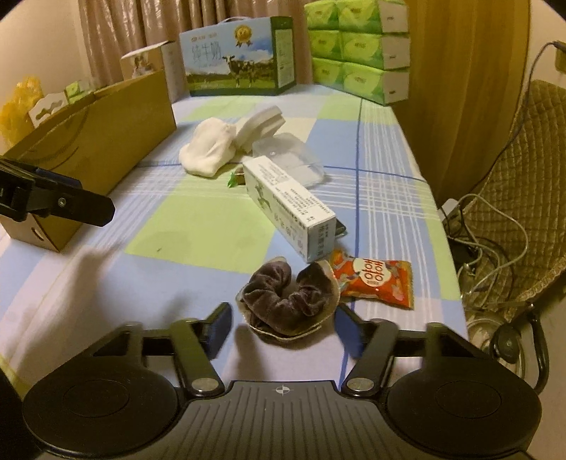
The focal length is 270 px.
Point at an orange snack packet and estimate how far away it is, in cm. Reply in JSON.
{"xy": [375, 283], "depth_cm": 17.7}
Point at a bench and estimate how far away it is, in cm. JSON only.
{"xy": [389, 149], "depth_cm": 34.7}
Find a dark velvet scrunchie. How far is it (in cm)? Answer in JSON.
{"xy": [287, 301], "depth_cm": 13.5}
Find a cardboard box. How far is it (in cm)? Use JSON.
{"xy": [106, 142], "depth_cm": 29.6}
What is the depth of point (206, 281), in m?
0.21
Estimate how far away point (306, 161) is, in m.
0.33
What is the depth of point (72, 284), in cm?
21.0
